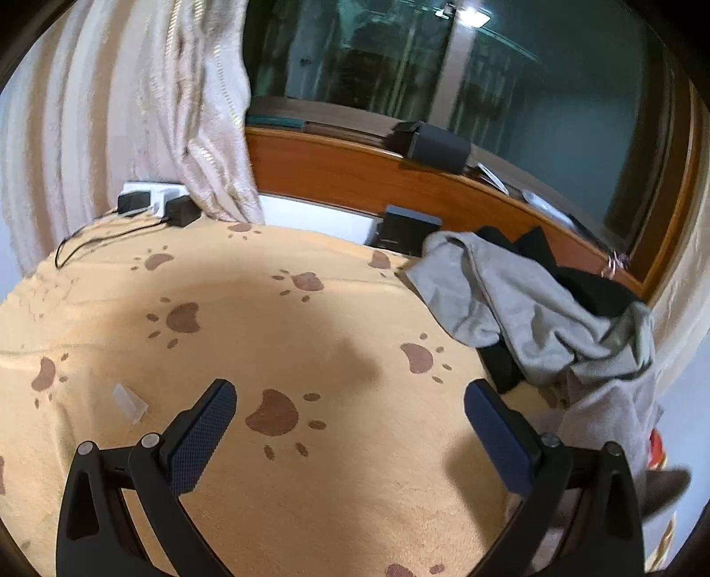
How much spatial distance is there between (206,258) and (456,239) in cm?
34.2

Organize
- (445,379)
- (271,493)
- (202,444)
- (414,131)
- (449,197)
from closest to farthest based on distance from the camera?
(202,444) < (271,493) < (445,379) < (414,131) < (449,197)

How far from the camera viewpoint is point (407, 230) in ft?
1.365

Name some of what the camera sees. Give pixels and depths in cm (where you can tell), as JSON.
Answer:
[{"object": "black box", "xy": [437, 146], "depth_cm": 32.9}, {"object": "cable", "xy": [151, 208]}, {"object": "yellow paw-print blanket", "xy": [275, 337], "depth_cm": 25.4}, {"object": "curtain", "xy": [191, 111], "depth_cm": 26.8}, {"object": "grey sweatshirt", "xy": [524, 306], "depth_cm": 29.9}, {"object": "wooden headboard ledge", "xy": [355, 168], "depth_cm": 38.7}]

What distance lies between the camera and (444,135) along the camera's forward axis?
0.323 m

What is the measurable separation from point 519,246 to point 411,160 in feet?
0.821

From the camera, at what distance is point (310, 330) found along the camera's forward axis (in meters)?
0.272

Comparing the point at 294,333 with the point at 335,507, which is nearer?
the point at 335,507

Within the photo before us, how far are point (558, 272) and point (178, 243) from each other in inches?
22.93

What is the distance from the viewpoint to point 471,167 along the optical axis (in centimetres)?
43.1

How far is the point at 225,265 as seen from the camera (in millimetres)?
322

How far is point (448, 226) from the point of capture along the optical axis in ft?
1.415

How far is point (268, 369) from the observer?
0.224m

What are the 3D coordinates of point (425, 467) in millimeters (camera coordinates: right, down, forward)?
(60, 130, 180)

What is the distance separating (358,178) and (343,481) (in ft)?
1.306

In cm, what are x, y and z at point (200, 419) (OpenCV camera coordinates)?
(-4.9, 3.9, 7.4)

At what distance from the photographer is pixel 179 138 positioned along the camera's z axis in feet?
0.904

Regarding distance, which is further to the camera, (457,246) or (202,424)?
(457,246)
